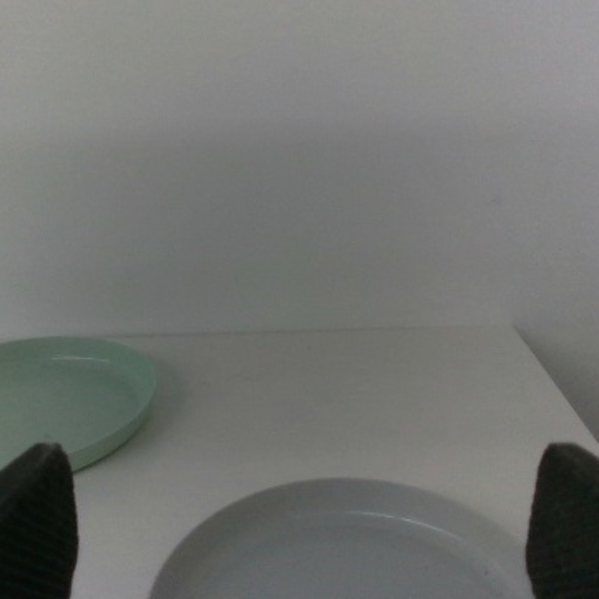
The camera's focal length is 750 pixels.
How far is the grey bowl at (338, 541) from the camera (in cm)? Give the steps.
True size ≈ 17.0 cm
Opposite edges: (185, 538), (514, 538)
Apparent size = 514 - 185 = 329 px
Distance from the camera = focal length * true size / apparent size = 750 * 17.0 / 329 = 38.8 cm
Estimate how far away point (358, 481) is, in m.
0.427
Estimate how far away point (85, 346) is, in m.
0.604
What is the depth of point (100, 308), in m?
0.659
